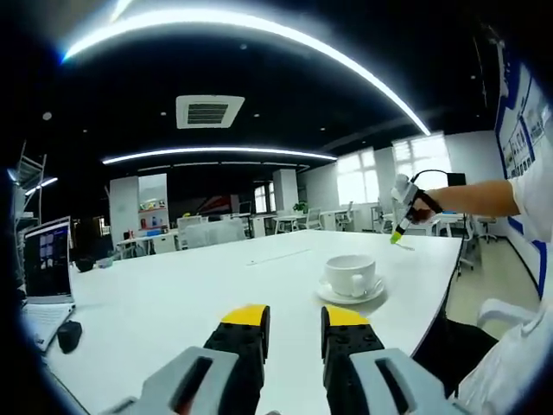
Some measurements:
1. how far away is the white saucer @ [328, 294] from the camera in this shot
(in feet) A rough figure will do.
1
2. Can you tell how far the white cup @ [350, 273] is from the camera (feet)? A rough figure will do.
1
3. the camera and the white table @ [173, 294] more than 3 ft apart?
No.
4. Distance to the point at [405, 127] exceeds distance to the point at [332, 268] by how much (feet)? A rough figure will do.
10
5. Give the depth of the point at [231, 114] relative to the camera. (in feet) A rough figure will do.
8
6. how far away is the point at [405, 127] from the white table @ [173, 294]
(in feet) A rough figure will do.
16
